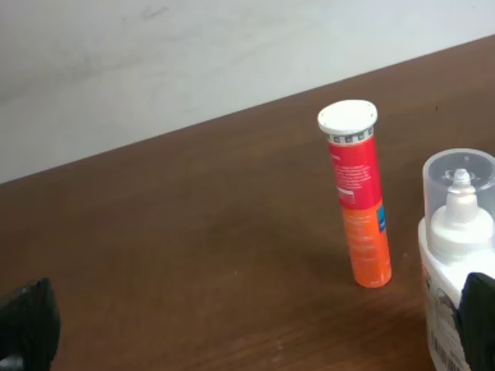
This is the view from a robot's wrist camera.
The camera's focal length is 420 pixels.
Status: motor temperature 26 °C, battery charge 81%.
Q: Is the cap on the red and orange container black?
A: No, it's white.
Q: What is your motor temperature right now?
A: 26 °C
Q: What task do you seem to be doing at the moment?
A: I seem to be reaching toward the containers on the brown surface, perhaps to pick one up.
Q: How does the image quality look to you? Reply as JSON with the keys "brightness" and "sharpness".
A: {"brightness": "moderate", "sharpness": "slightly soft"}
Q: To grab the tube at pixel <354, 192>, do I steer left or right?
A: right
